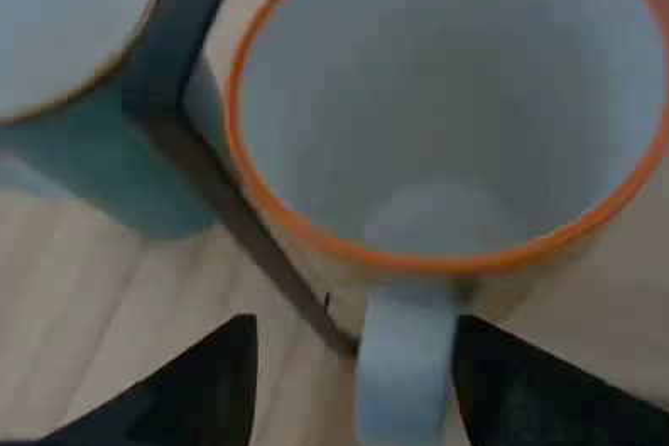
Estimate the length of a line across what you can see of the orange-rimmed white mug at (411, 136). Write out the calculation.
Real size ≈ 6.9 cm
Endpoints: (256, 14), (555, 249)
Apparent size = √((555 − 256)² + (249 − 14)²) = 380 px
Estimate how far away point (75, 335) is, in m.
0.27
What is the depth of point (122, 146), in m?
0.20
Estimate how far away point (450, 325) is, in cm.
10.4
